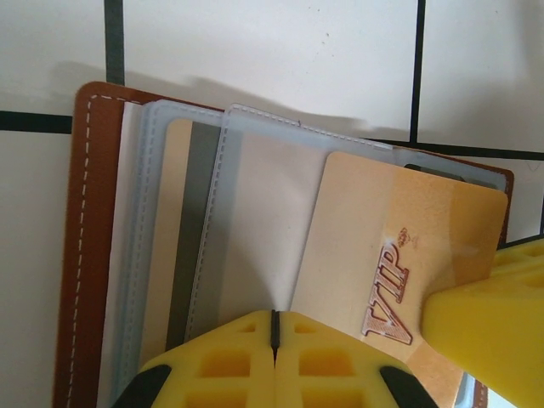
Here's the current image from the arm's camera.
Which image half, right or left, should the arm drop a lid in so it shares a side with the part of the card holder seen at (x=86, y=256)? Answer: left
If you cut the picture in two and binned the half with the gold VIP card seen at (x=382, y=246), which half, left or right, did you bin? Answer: right
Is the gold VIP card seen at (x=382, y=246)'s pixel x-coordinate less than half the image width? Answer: no
